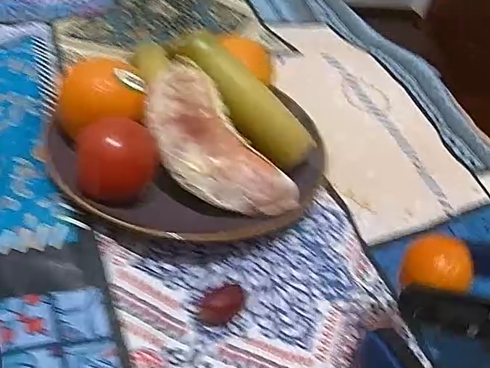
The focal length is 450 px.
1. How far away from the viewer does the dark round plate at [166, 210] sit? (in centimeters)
26.7 cm
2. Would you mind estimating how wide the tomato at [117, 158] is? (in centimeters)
4.5 cm
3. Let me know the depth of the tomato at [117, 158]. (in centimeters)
24.0 cm
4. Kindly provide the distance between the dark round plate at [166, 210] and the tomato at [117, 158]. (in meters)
0.047 m
